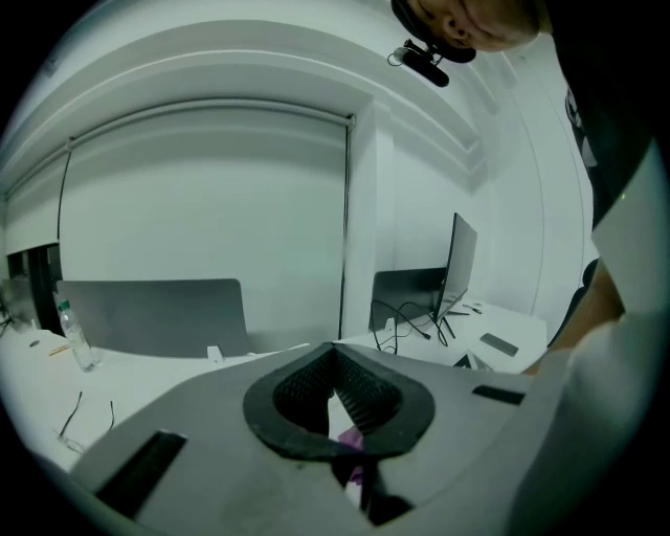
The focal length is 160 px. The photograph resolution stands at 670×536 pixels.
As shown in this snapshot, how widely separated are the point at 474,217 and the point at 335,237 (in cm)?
113.3

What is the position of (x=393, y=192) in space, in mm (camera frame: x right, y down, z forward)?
(242, -306, 591)

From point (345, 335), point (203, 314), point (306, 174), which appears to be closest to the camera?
point (203, 314)

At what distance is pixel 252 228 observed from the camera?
0.60 m

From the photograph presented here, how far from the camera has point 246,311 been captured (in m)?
0.64

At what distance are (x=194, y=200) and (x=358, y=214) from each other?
0.71m

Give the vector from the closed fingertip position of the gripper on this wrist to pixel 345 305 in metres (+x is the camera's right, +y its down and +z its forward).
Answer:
(0.054, 0.149, 0.693)

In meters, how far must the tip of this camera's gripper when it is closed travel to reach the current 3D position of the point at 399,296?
0.57

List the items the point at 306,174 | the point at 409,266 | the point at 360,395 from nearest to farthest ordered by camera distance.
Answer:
1. the point at 360,395
2. the point at 306,174
3. the point at 409,266

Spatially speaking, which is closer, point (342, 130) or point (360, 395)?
point (360, 395)

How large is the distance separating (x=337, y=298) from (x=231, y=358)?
54.8 centimetres

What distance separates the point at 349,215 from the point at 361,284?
0.34m

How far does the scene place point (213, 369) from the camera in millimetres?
333

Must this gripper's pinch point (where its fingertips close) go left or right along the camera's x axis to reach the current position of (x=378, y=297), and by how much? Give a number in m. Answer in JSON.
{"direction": "right", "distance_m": 0.156}

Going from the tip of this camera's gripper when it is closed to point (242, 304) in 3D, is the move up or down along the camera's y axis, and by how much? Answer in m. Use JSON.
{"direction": "down", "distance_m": 0.048}

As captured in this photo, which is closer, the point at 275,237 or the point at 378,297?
the point at 378,297

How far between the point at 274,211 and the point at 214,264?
1.111 feet

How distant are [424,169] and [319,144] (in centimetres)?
55.7

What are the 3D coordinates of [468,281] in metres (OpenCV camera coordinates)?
(0.808, 0.089, 0.778)

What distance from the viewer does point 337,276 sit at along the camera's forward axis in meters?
0.79

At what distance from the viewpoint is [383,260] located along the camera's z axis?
0.61 meters

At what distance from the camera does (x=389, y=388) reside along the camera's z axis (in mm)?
52

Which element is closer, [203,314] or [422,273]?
[203,314]

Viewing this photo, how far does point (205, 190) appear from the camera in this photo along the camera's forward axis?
50.0 centimetres

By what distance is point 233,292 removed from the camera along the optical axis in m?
0.37

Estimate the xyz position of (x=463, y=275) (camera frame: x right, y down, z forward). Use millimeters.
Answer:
(611, 45, 624)

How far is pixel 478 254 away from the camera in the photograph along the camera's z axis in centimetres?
96.7
